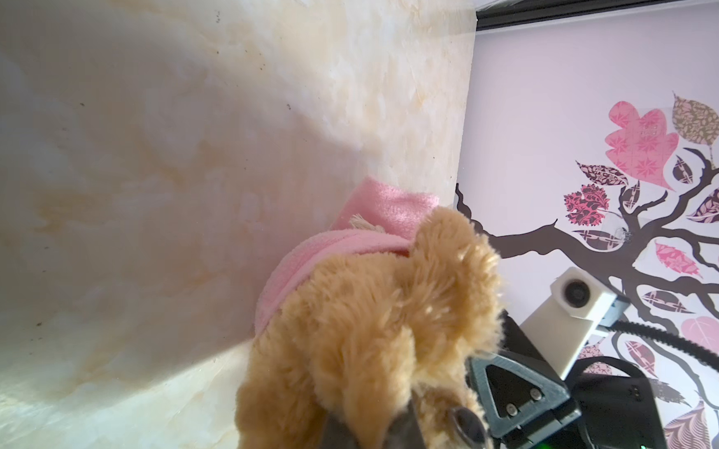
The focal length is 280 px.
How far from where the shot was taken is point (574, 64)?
590 mm

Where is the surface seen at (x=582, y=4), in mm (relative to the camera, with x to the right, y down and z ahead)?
(481, -444, 569)

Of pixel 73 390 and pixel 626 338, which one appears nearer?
pixel 73 390

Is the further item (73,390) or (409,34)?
(409,34)

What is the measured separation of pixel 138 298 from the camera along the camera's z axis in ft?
0.388

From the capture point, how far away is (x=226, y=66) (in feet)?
0.443

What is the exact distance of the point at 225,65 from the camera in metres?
0.135

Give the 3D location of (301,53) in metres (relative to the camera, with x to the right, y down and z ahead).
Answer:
(-0.037, -0.102, 0.175)

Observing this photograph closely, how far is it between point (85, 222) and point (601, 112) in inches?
31.70

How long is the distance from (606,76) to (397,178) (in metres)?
0.580

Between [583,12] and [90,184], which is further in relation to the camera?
[583,12]

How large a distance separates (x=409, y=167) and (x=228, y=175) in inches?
10.53

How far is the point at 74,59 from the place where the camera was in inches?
3.61

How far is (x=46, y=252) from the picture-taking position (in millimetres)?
93

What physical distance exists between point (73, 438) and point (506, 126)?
0.779 m

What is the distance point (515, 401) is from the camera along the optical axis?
0.686 feet

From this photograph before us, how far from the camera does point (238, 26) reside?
13.7 centimetres

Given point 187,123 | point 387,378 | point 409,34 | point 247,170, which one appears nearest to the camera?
point 387,378

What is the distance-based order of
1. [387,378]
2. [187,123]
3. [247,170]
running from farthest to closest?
1. [247,170]
2. [187,123]
3. [387,378]

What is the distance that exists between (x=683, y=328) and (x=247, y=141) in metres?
0.818

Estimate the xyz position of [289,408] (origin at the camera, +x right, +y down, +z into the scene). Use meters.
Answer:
(-0.020, 0.050, 0.082)

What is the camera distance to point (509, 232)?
0.667 metres

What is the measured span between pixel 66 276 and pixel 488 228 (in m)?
0.730
